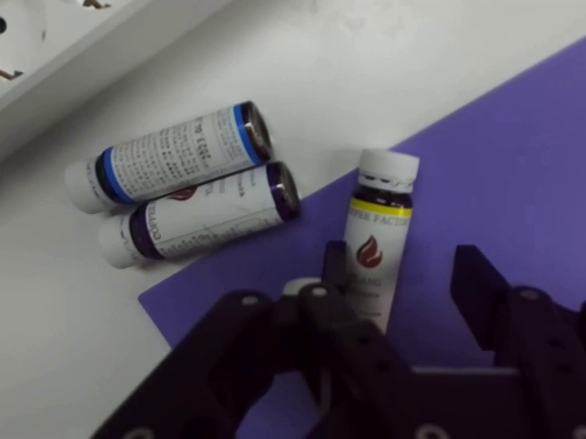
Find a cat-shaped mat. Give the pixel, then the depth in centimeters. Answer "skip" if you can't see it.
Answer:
skip
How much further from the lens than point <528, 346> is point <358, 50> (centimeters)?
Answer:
8.2 cm
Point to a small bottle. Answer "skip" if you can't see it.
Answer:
<378, 244>
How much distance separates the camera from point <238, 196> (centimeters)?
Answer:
16.9 cm
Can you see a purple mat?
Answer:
yes
